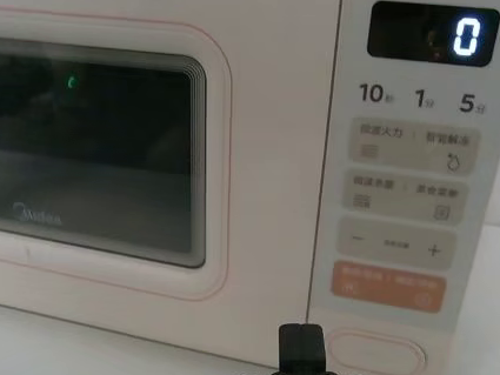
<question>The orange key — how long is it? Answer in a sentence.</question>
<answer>It measures roughly 0.06 metres.</answer>
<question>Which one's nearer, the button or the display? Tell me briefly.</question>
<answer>The display, by the look of it.</answer>
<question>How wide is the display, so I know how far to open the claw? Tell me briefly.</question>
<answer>About 0.02 metres, judging by the image.</answer>
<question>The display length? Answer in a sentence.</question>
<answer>I'd put the display at 0.05 metres.</answer>
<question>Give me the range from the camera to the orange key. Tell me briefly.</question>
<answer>About 0.25 metres from the camera.</answer>
